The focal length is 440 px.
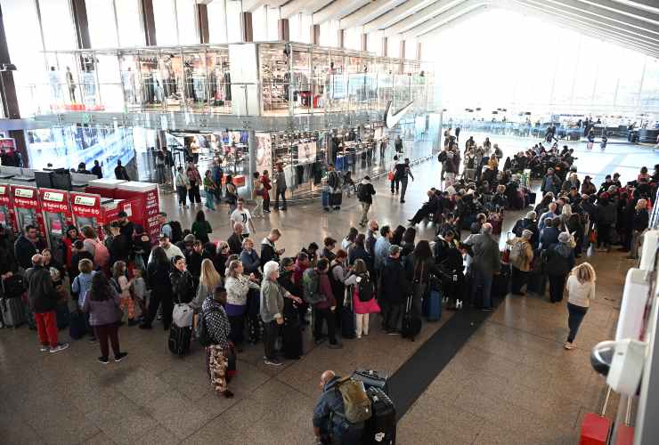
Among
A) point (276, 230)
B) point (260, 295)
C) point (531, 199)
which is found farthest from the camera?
point (531, 199)

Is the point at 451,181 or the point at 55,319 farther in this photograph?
the point at 451,181

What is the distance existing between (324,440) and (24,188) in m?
9.22

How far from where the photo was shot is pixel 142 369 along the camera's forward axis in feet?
20.0

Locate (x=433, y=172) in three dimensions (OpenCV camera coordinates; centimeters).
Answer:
(526, -255, 2223)

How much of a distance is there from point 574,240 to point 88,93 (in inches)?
770

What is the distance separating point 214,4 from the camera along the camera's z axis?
25.2 meters

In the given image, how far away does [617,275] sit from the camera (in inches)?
379

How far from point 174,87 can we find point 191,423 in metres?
15.4

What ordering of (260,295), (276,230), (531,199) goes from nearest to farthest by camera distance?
1. (260,295)
2. (276,230)
3. (531,199)

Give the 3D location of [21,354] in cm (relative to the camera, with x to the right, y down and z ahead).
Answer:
(-452, 194, 645)

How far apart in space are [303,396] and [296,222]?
26.8 ft

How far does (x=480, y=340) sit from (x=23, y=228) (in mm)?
10067

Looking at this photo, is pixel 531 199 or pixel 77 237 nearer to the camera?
pixel 77 237

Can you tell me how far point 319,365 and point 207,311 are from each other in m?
1.83

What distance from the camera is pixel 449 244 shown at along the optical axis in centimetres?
771

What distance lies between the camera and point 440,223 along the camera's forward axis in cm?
1219

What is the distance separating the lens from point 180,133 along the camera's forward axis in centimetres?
1739

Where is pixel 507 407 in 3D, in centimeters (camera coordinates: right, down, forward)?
(218, 227, 538)

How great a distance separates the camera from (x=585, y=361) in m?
6.34

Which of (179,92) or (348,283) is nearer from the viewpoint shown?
(348,283)

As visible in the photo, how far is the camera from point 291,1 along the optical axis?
2683cm

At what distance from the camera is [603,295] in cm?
856
